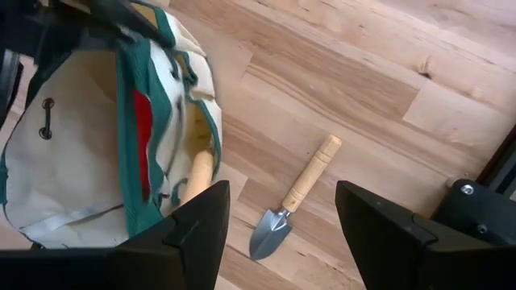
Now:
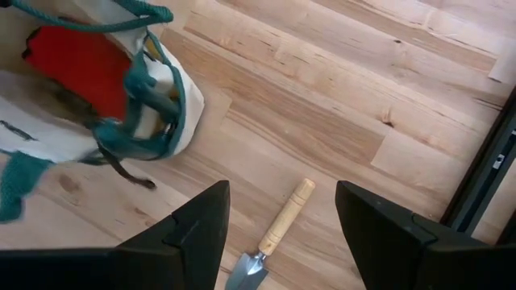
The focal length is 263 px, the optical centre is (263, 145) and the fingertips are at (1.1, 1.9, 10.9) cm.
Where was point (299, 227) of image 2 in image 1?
[324, 185]
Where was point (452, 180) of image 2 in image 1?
[495, 136]
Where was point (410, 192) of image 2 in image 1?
[445, 150]
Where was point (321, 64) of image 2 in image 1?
[351, 8]
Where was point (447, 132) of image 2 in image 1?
[494, 83]
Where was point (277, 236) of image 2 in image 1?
[301, 193]
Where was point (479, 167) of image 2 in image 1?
out of view
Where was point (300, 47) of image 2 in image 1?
out of view
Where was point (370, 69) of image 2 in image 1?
[408, 12]
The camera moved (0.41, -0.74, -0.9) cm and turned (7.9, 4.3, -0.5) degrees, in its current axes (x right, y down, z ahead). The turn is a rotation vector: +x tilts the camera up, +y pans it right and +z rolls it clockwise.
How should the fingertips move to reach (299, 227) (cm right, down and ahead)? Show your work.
In image 1: (324, 185)
Lens distortion: small
Without the rotation = (324, 185) rotated by (-7.9, -4.3, 0.5) degrees = (305, 223)
Disparity in x = 305 - 299 = 6 px, too small to triangulate
Depth ≈ 28.3 cm
Right of the camera = (x - centre x) · depth / focal length = (299 - 263) · 28.3 / 263 = 3.9 cm
Down from the camera = (y - centre y) · depth / focal length = (227 - 145) · 28.3 / 263 = 8.8 cm
From the fingertips = (right, down, depth) - fingertips = (3.9, 8.8, 28.3) - (1.1, 1.9, 10.9) = (2.8, 6.9, 17.4) cm
Would closing now pinch that exact spot? no
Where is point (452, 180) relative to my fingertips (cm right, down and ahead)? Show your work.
In image 1: (495, 136)
Lens distortion: small
Without the rotation = (495, 136) rotated by (-7.9, -4.3, 0.5) degrees = (463, 174)
Disparity in x = 463 - 452 = 11 px
Pixels from centre = 463 - 263 = 200 px
Depth = (focal length · move right - pixels from centre · move ahead) / disparity = (263 · 0.41 - 200 · (-0.9)) / 11 = (107.83 - (-180)) / 11 = 287.83 / 11 = 26.2 cm
Right of the camera ≈ 19.1 cm
Down from the camera ≈ 3.5 cm
From the fingertips = (right, down, depth) - fingertips = (19.1, 3.5, 26.2) - (1.1, 1.9, 10.9) = (18.0, 1.6, 15.3) cm
Would closing now pinch that exact spot? no
